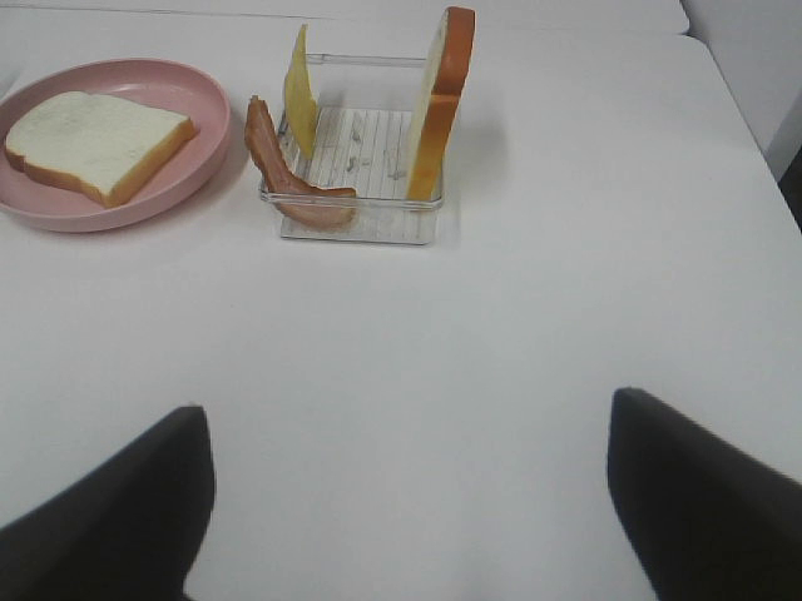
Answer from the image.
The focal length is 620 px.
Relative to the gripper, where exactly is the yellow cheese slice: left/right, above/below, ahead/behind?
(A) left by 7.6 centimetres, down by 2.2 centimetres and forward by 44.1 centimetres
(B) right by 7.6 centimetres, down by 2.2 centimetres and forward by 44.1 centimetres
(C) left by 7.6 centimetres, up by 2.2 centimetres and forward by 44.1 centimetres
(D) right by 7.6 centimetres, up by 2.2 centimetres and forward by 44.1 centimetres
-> C
